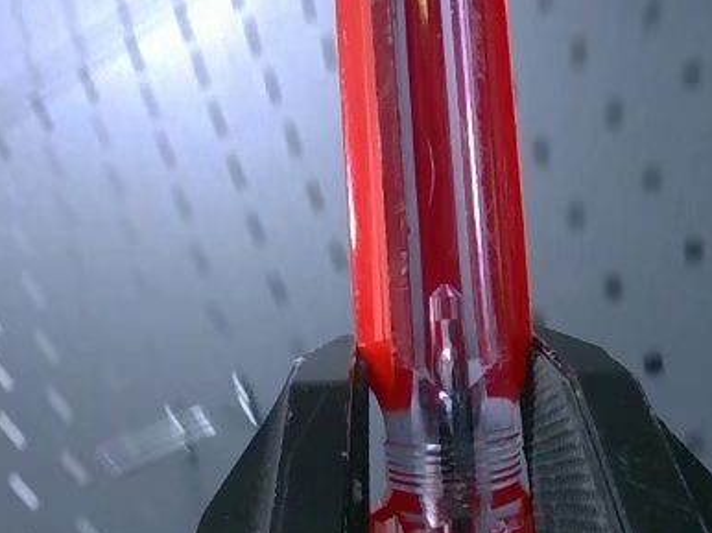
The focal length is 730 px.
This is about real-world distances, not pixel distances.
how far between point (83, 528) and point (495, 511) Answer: roughly 18.2 centimetres
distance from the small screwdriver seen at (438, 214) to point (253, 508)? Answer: About 4.3 centimetres.
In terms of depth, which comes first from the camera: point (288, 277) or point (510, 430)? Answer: Point (510, 430) sits closer.
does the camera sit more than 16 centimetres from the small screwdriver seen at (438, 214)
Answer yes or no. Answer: no
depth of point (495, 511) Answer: Roughly 9.0 centimetres from the viewpoint.
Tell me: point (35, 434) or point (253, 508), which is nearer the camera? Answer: Point (253, 508) is closest.
